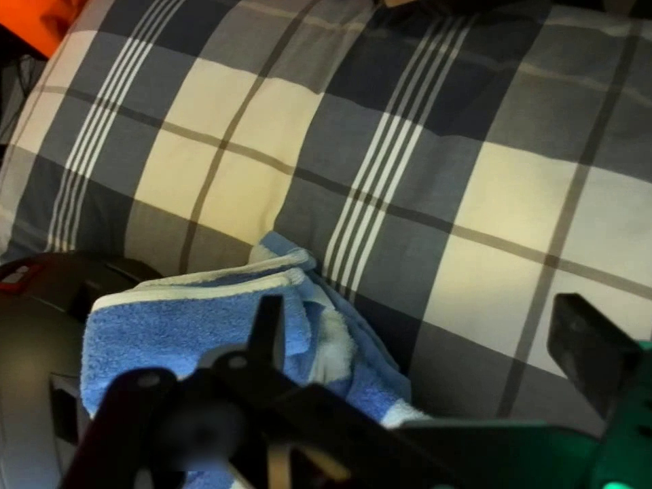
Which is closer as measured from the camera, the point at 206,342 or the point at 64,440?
the point at 206,342

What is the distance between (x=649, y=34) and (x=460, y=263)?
0.831 feet

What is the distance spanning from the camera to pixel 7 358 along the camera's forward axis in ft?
1.175

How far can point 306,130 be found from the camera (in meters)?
0.460

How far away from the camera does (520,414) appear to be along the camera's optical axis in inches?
14.89

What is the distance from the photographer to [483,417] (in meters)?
0.387

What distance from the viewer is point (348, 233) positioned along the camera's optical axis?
1.425 feet

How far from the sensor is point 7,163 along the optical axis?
0.575m

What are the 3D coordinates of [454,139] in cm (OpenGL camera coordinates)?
(10.9, 8.9, -42.2)

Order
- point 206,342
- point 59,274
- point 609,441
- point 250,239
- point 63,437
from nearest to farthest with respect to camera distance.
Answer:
point 609,441 < point 206,342 < point 63,437 < point 59,274 < point 250,239

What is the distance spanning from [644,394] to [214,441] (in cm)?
9.0

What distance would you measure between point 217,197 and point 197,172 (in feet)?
0.112

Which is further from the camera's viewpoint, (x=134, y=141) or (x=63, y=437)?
(x=134, y=141)

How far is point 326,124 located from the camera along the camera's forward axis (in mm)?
456

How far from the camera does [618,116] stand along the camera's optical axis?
39.2 centimetres

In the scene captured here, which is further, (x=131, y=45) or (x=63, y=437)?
(x=131, y=45)

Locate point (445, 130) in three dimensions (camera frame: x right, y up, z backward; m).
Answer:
(0.102, 0.097, -0.426)

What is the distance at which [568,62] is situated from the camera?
1.367 ft

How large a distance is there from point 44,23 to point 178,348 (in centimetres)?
51.7

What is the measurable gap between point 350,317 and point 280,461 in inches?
12.95

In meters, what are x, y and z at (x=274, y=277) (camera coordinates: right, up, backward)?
(-0.035, -0.022, -0.336)

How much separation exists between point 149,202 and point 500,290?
337mm

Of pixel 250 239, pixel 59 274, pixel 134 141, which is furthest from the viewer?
pixel 134 141
